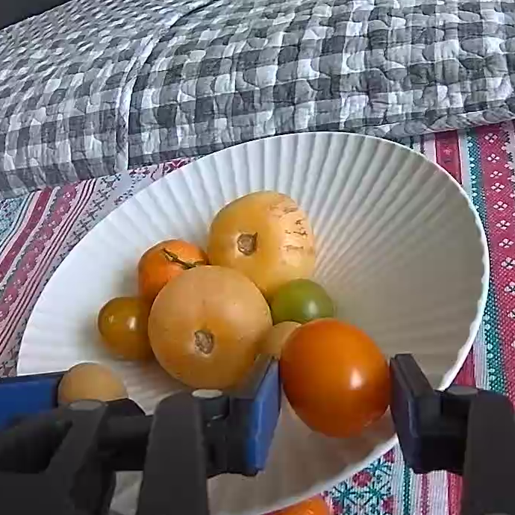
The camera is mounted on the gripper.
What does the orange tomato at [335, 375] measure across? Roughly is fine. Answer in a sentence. It's about 0.03 m across.
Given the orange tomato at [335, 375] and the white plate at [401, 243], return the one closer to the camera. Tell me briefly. the orange tomato
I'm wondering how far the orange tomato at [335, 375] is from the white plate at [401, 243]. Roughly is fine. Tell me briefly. Estimated: 0.12 m.
